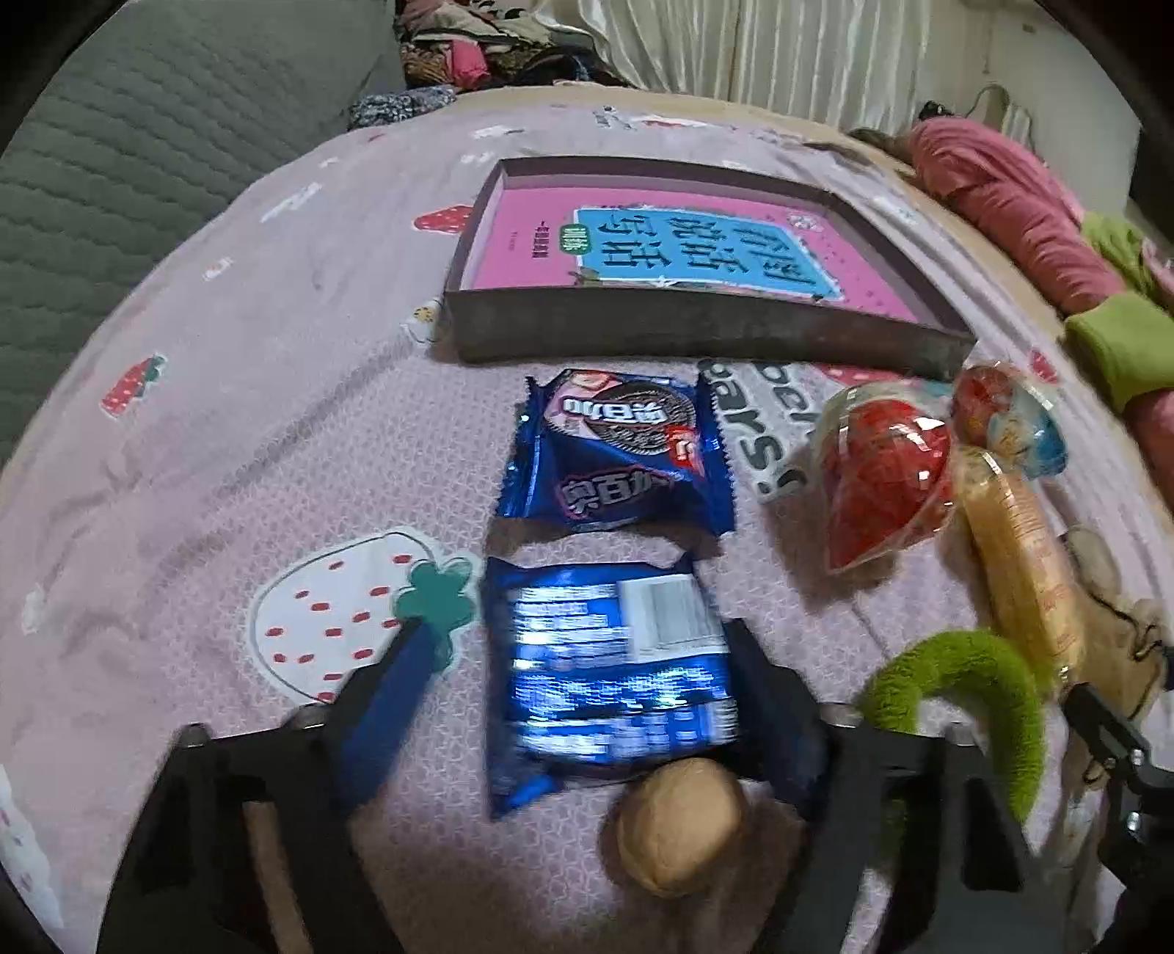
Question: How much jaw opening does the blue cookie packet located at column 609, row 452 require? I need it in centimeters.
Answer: Approx. 7 cm

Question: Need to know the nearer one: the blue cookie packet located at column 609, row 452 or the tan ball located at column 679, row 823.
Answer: The tan ball

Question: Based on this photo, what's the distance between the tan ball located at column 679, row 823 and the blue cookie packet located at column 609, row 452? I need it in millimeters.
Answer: Approx. 99 mm

